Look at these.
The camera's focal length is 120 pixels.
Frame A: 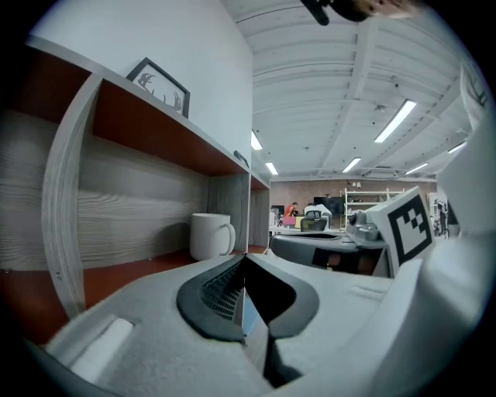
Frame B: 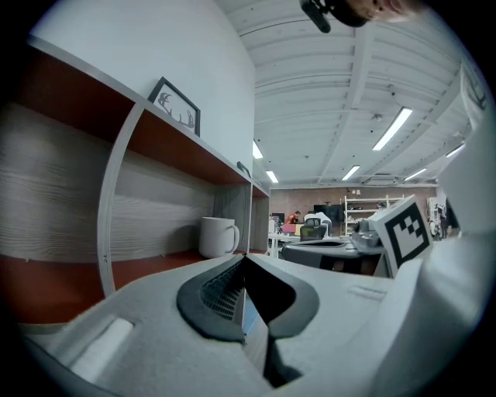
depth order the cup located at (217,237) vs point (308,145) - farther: point (308,145)
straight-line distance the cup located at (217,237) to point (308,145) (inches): 122.4
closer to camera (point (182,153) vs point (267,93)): point (182,153)
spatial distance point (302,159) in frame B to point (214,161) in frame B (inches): 141.3
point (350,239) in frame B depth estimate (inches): 5.5
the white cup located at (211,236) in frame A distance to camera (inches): 7.9
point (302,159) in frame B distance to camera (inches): 125.9
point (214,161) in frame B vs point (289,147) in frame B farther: point (289,147) in frame B
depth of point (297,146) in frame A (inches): 113.7
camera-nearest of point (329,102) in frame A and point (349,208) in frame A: point (329,102) in frame A
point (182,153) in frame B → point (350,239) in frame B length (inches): 12.3
